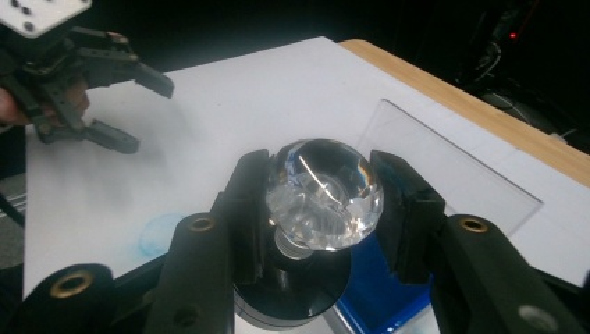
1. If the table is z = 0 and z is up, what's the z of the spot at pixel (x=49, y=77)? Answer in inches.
4.0 in
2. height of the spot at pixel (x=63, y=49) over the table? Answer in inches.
4.5 in
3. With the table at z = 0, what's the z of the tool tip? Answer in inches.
5.7 in
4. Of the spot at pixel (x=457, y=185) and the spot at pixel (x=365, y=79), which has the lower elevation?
the spot at pixel (x=365, y=79)
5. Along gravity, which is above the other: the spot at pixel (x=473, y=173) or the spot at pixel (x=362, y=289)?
the spot at pixel (x=473, y=173)
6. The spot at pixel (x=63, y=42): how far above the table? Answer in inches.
4.7 in
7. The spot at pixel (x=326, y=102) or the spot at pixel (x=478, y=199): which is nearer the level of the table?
the spot at pixel (x=326, y=102)
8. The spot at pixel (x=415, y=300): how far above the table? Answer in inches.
0.6 in
